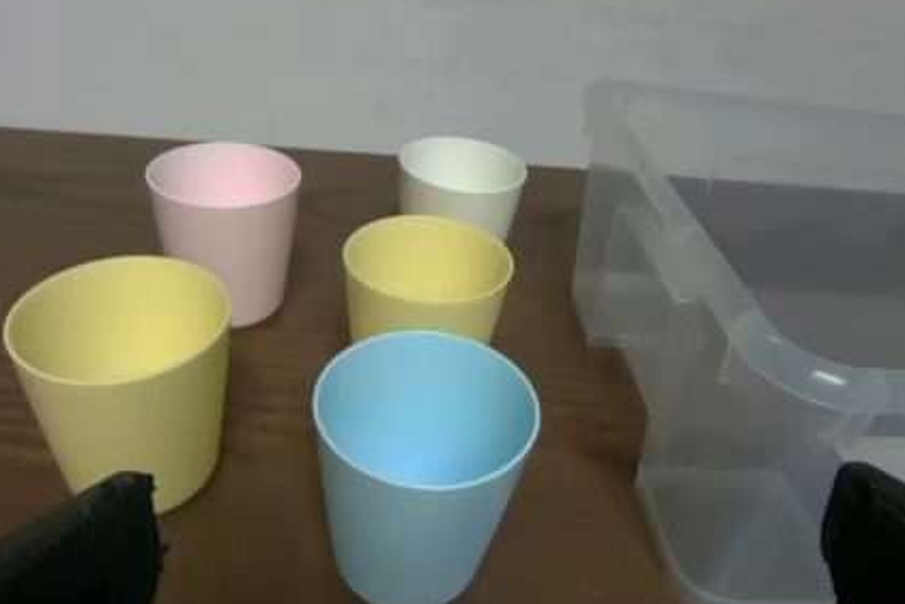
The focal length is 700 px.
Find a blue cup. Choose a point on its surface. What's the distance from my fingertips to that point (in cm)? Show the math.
Where the fingertips would meet: at (470, 504), depth: about 9.5 cm
Blue cup: at (426, 405), depth: about 27.6 cm
Forward = object depth - fingertip depth = 27.6 - 9.5 = 18.1 cm
Right of the fingertips: about -1.9 cm
Down from the fingertips: about 2.5 cm
Straight-line distance = sqrt(forward^2 + right^2 + down^2) = sqrt(18.1^2 + (-1.9)^2 + 2.5^2) = 18.4 cm
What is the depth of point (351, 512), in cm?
22.7
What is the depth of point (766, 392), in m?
0.196
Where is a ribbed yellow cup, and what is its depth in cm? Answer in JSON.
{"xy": [117, 329], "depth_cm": 29.1}
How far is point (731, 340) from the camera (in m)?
0.200
